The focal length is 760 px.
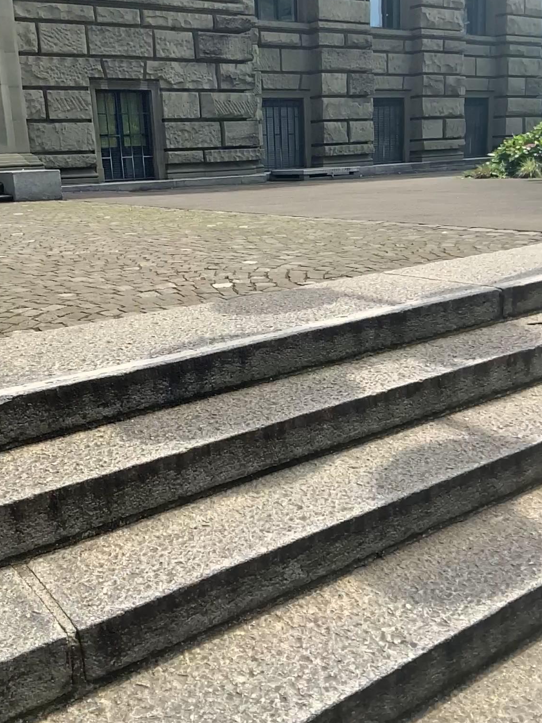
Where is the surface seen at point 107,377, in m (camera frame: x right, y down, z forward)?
(-0.46, 0.05, 2.15)

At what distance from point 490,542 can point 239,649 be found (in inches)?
30.1

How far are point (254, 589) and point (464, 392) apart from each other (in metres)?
1.16

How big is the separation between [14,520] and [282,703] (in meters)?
0.71

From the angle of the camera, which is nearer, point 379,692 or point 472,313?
point 379,692

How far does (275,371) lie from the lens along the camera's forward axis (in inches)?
97.3

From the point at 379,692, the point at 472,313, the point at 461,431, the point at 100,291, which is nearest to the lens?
the point at 379,692

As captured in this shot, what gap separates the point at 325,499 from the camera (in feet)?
6.63

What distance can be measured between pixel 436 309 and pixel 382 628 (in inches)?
60.6

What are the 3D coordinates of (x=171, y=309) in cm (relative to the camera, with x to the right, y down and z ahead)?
(-39, -20, 297)

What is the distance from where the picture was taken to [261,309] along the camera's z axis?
2.88 m

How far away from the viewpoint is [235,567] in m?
1.70

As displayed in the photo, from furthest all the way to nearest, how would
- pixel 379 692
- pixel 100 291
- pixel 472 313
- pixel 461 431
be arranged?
pixel 100 291
pixel 472 313
pixel 461 431
pixel 379 692

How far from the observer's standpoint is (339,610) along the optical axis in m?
1.78

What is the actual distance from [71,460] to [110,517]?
0.65ft

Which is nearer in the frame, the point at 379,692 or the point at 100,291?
the point at 379,692

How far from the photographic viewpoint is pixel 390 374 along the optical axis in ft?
8.26

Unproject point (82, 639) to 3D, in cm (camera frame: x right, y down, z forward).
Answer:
(-37, 54, 149)

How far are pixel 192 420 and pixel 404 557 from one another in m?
0.68

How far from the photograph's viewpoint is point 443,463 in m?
2.22

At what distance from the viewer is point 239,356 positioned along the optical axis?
241 cm

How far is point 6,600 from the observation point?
160cm

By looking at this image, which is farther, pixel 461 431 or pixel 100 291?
pixel 100 291
